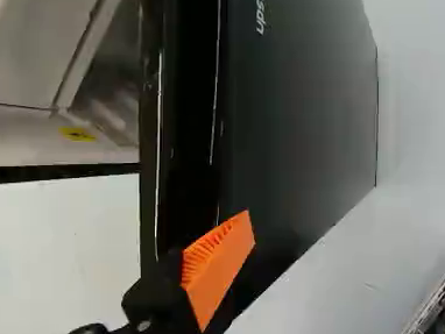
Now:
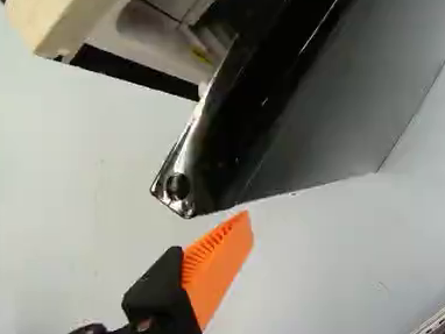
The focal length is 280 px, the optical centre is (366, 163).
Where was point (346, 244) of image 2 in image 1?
[325, 257]
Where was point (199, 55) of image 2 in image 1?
[78, 134]
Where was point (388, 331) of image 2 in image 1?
[385, 329]
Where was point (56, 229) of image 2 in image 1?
[55, 312]
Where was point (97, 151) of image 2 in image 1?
[73, 229]
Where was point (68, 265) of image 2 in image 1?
out of view
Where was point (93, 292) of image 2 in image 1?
out of view
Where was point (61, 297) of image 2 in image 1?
out of view
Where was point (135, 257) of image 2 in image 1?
hidden
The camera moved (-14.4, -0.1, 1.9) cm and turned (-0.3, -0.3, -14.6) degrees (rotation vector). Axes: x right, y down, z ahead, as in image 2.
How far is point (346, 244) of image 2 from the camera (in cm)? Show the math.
Same point in image 1: (325, 257)
Lens distortion: small
Corrected for the turn = (325, 257) rotated by (0.3, 0.3, 14.6) degrees = (304, 242)
Disparity in x = 304 - 346 = -42 px
Pixels from centre = 304 - 366 = -62 px
Depth = (focal length * move right - pixels from centre * move ahead) / disparity = (280 * (-14.4) - (-62) * 1.9) / (-42) = (-4032 - (-117.8)) / (-42) = -3914.2 / (-42) = 93.2 cm
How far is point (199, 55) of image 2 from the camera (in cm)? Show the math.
Same point in image 1: (78, 134)
Lens distortion: too large to triangulate
Estimated depth: about 32.4 cm
